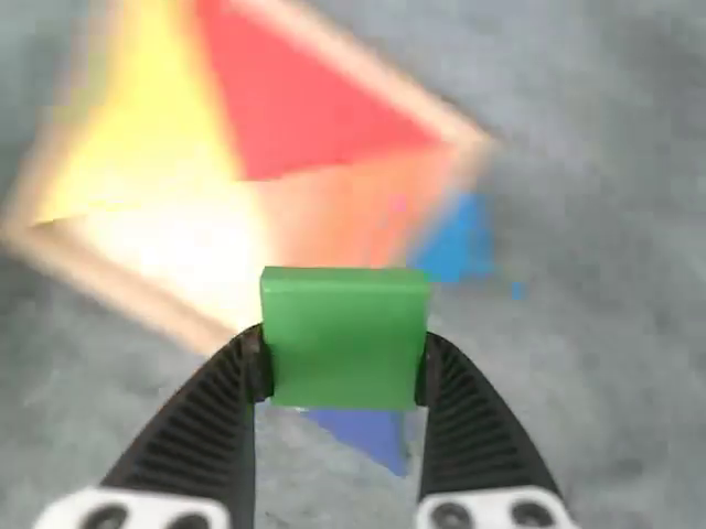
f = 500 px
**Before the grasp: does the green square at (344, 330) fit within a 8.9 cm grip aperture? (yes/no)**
yes

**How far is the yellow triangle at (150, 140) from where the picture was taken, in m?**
I'd estimate 0.162 m.

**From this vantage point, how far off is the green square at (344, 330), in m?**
Somewhere near 0.112 m.

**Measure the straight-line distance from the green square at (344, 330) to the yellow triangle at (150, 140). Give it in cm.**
Somewhere around 9.8 cm.

